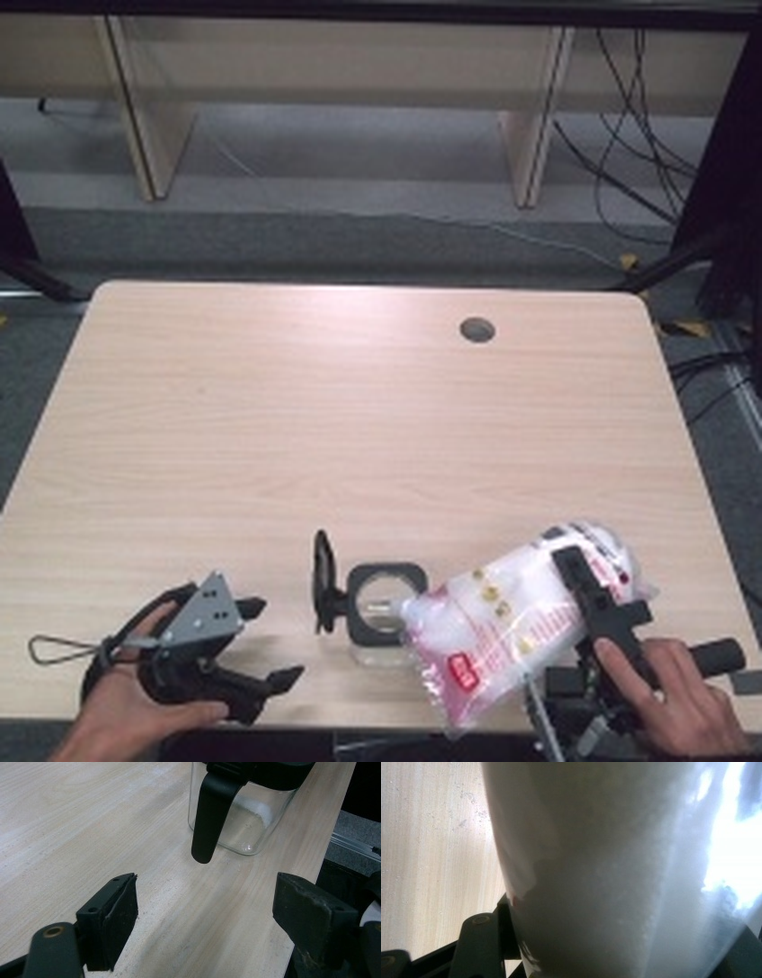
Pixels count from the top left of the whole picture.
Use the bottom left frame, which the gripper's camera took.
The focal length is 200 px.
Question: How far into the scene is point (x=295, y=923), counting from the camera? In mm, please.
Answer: Its depth is about 81 millimeters.

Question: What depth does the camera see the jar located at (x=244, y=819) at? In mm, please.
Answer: Around 142 millimeters.

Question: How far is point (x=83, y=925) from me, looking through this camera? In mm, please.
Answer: It's roughly 62 millimeters from the lens.

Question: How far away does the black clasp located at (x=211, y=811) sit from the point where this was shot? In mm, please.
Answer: 110 millimeters, roughly.

